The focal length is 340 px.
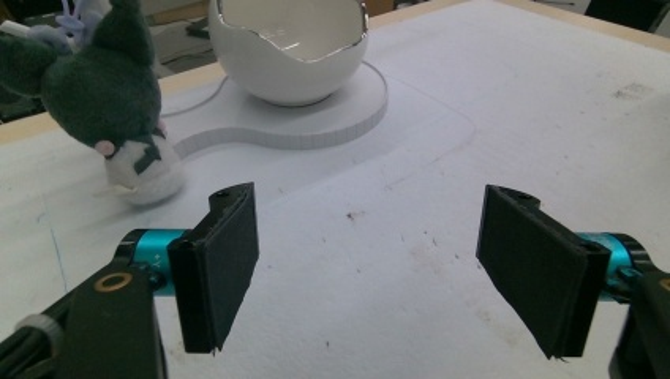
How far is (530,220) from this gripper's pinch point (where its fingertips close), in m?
0.05

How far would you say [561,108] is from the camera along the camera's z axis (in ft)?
1.11

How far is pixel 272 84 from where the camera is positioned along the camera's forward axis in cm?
27.5

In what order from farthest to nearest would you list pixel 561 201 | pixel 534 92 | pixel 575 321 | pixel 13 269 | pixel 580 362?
pixel 534 92, pixel 561 201, pixel 13 269, pixel 580 362, pixel 575 321

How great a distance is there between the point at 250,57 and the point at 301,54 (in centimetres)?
8.9

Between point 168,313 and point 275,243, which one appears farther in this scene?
point 275,243

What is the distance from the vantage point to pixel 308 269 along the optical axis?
0.690 ft

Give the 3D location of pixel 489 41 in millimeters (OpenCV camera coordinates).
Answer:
(202, -194, 448)

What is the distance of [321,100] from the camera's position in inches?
12.41

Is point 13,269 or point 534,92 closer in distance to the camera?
point 13,269

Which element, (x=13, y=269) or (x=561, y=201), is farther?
(x=561, y=201)

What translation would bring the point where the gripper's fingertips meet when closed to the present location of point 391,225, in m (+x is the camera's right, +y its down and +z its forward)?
(0.029, 0.017, 0.121)

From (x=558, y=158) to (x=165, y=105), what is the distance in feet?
1.15

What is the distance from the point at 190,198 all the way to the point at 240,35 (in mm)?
126

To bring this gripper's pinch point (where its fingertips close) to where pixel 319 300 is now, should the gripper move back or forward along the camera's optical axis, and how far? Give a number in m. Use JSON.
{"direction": "forward", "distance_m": 0.083}

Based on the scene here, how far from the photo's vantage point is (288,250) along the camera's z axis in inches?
8.66

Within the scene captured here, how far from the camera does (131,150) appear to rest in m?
0.22

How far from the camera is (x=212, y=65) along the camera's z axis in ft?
1.46

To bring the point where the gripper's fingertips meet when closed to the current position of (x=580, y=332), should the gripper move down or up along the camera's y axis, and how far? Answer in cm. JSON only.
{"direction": "down", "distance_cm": 2.2}

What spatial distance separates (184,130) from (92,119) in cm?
9.3

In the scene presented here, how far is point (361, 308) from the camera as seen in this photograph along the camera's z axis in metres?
0.19

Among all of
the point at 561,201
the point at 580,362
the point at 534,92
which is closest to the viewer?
the point at 580,362

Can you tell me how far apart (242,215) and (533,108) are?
34.3cm

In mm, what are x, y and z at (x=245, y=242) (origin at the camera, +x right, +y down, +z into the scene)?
(-24, 14, 92)

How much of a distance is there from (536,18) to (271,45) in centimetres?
46.4

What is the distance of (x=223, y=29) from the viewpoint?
0.26m

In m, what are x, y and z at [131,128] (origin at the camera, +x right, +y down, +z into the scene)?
(-0.126, -0.038, 0.212)
